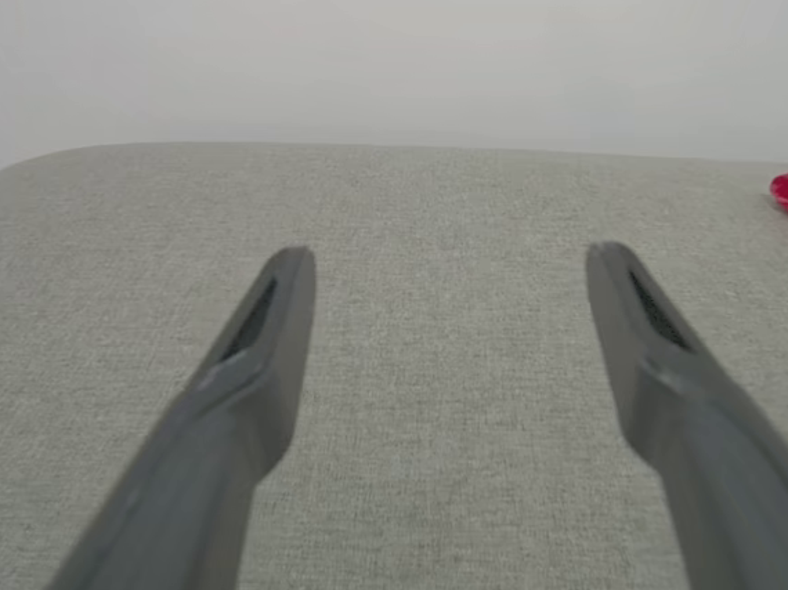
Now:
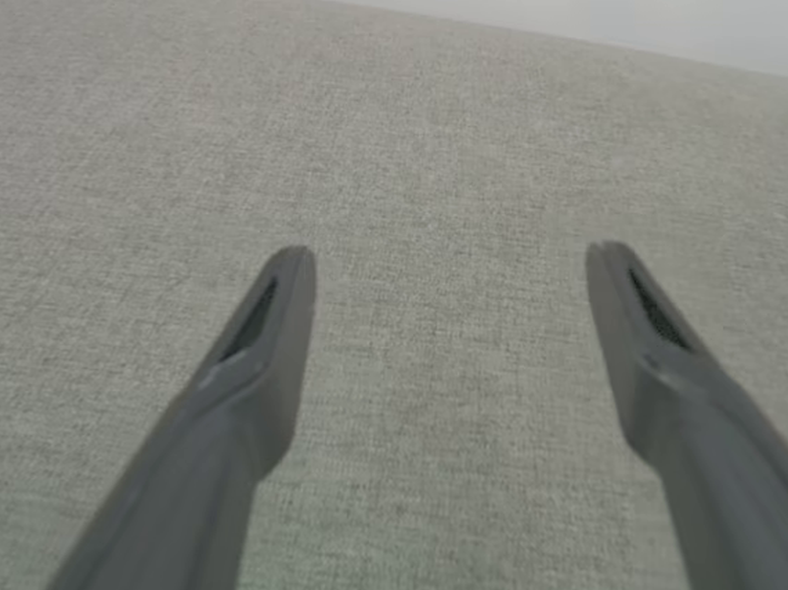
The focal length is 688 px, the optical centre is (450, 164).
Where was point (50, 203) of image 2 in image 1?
[153, 355]
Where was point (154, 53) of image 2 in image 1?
[208, 216]
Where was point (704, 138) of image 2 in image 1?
[667, 233]
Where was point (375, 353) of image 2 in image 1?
[422, 443]
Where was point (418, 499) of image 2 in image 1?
[469, 550]
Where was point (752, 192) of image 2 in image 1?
[709, 275]
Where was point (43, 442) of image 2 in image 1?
hidden
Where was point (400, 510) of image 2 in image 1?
[456, 559]
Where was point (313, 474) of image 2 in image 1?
[388, 540]
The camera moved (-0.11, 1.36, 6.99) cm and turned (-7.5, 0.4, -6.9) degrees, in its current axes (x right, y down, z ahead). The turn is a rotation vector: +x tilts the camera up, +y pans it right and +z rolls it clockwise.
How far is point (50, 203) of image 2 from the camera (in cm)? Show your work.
Match in image 1: (153, 355)
Lens distortion: small
Without the rotation = (153, 355) rotated by (7.5, -0.4, 6.9) degrees = (139, 225)
Disparity in x = 139 − 50 = 89 px
Pixels from centre = 139 − 450 = -311 px
Depth = (focal length × move right − pixels from centre × move ahead) ÷ disparity = (688 × (-0.11) − (-311) × 6.99) ÷ 89 = (-75.68 − (-2173.89)) ÷ 89 = 2098.21 ÷ 89 = 23.6 cm
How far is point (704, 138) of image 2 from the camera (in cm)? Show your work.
Match in image 1: (667, 233)
Lens distortion: small
Without the rotation = (667, 233) rotated by (7.5, -0.4, 6.9) degrees = (656, 168)
Disparity in x = 656 − 704 = -48 px
Pixels from centre = 656 − 450 = 206 px
Depth = (focal length × move right − pixels from centre × move ahead) ÷ disparity = (688 × (-0.11) − 206 × 6.99) ÷ (-48) = (-75.68 − 1439.94) ÷ (-48) = -1515.62 ÷ (-48) = 31.6 cm
